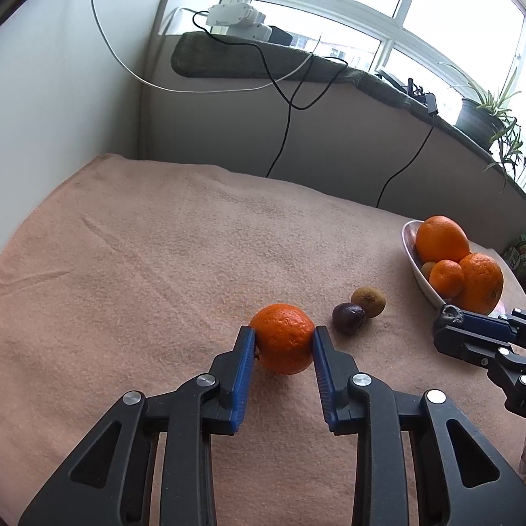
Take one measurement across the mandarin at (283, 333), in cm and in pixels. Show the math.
True size ≈ 3.9 cm
Endpoints: (276, 304), (294, 374)
Apparent size = sqrt((294 - 276)^2 + (374 - 304)^2) = 72 px
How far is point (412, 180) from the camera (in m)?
0.467
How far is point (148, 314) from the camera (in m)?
0.141
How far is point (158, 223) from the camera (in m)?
0.200
